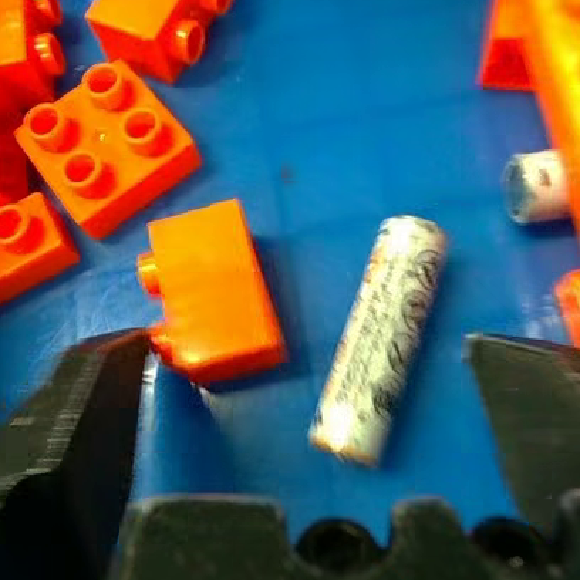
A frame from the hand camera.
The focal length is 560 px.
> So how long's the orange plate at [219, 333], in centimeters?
3.4 cm
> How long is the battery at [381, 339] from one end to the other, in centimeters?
4.8 cm
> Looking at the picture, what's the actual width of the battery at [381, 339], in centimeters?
1.4 cm
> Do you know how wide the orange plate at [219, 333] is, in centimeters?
2.0 cm
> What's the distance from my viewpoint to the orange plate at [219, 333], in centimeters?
10.3 cm
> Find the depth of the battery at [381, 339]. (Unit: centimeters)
10.3 cm
